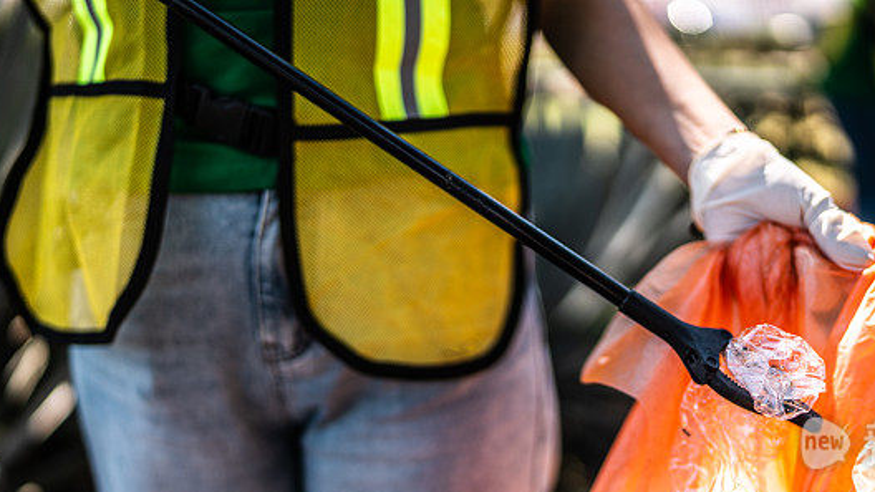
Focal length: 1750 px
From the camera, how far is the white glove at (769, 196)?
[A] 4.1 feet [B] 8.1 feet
A
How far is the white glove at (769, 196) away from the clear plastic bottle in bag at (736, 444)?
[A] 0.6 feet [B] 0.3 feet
A
